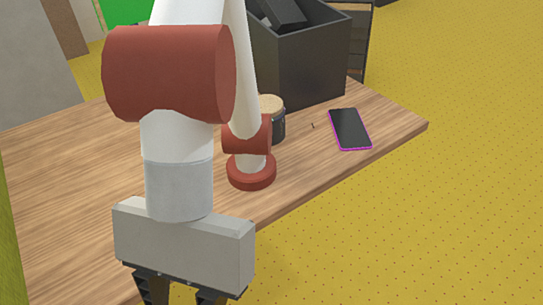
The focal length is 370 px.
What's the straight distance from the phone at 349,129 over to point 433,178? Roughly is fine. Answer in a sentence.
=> The actual distance between the phone at 349,129 and point 433,178 is close to 134 cm.
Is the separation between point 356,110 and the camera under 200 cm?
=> yes
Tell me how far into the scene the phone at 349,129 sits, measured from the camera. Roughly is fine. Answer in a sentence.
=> The estimated depth of the phone at 349,129 from the camera is 90 cm.
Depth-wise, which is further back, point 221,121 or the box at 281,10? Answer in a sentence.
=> Of the pair point 221,121 and the box at 281,10, the one farther out is the box at 281,10.
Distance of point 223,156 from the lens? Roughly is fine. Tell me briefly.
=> The z-distance from the camera to point 223,156 is 86 cm.
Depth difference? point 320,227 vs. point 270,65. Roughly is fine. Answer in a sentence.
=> The depth of point 320,227 exceeds that of point 270,65 by 92 cm.
